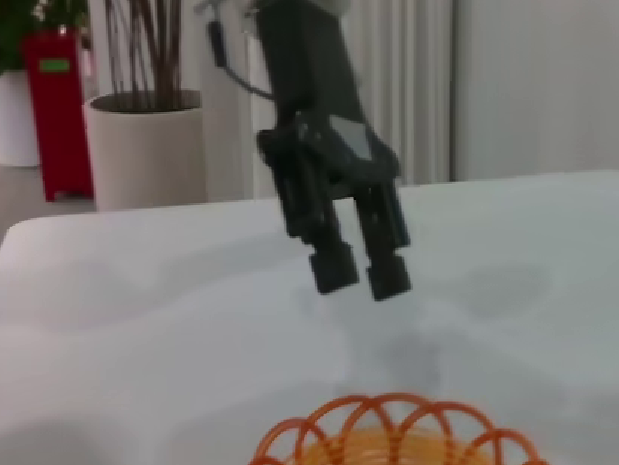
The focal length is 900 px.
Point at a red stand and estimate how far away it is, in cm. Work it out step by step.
Position in the image: (51, 53)
Edges: (50, 31), (68, 191)
Apparent span = √((68 − 50)² + (191 − 31)²) = 161 px
True span ≈ 54.0 cm
Depth = focal length × true span / apparent span = 900 × 54.0 / 161 = 301.9 cm
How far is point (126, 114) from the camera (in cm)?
227.5
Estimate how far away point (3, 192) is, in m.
3.261
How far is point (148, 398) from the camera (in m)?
0.501
